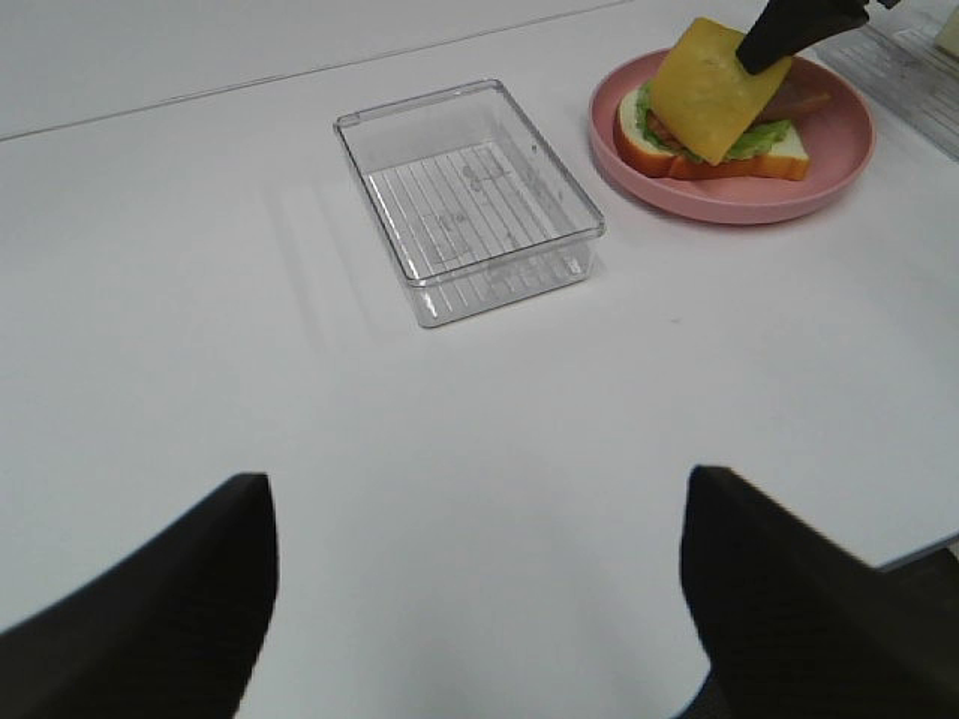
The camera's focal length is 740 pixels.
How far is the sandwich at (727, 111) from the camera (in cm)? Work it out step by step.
Physical size ~ 12.6 cm
Edge pixels: (640, 86), (799, 133)
Apparent size = sqrt((799 - 640)**2 + (133 - 86)**2) = 166 px
Depth = focal length * physical size / apparent size = 740 * 12.6 / 166 = 56.2 cm
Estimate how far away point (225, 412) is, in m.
0.44
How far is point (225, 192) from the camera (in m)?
0.57
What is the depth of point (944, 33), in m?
0.66
